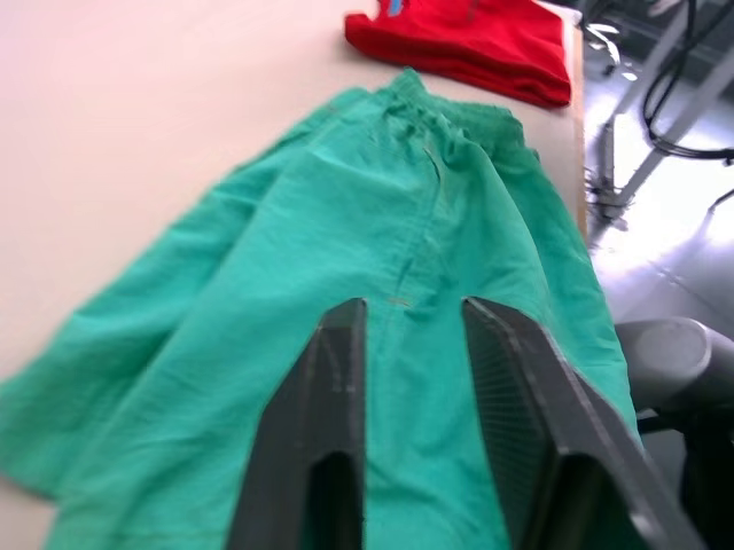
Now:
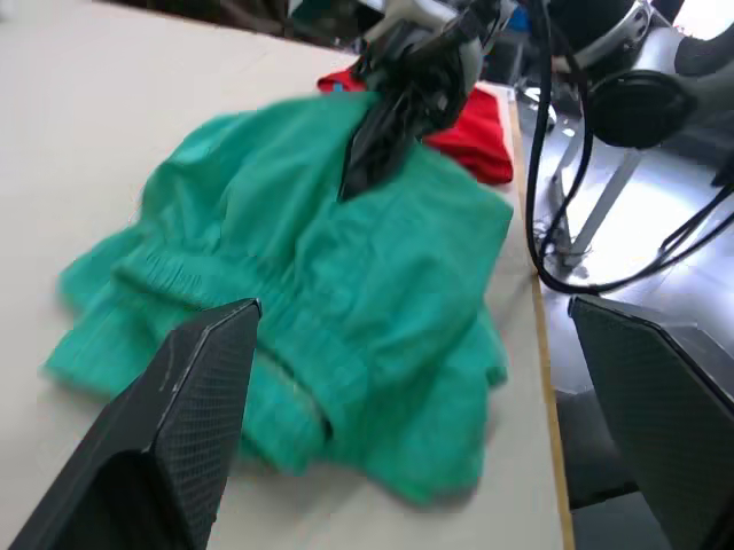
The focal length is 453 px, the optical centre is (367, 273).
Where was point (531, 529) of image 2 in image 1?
hidden
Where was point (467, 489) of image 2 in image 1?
hidden
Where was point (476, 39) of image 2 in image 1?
out of view
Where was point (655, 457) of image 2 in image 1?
on the gripper
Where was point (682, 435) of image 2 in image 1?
on the gripper
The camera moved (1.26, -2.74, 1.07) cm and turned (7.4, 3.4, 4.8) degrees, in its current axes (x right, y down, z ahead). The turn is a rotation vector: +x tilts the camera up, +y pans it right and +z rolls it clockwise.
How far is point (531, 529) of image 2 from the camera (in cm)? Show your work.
Match in image 1: hidden, so can't triangulate
Estimated depth: about 19.9 cm
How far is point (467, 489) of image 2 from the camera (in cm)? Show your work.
Match in image 1: hidden, so can't triangulate
Estimated depth: about 20.5 cm
